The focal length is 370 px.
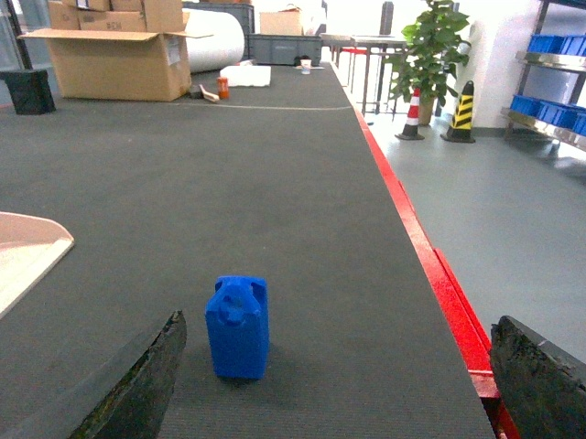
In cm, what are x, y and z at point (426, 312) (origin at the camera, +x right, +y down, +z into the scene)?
(14.4, 9.7, 41.4)

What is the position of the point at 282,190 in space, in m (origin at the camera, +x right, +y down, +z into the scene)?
(-0.033, -0.072, 0.728)

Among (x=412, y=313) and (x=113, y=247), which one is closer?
(x=412, y=313)

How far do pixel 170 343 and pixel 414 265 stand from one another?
1.486 feet

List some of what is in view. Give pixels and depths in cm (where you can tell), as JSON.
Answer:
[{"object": "mat", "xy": [276, 182], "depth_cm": 76.7}, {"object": "potted plant", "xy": [431, 49]}, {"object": "rack", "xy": [548, 65]}]

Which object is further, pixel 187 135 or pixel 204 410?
pixel 187 135

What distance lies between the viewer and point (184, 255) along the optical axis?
512 mm

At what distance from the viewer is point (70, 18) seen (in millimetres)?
1343

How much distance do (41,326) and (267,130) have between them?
85.6cm

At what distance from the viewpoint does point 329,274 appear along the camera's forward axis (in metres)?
0.478

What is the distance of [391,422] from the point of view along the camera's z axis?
29.6cm

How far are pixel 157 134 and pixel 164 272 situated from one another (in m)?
0.704

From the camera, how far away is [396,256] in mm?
521

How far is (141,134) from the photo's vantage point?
1052 mm

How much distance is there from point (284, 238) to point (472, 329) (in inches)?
11.26

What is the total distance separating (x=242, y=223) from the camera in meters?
0.599

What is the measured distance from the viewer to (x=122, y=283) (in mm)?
452

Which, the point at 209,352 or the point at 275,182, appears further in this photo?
the point at 275,182
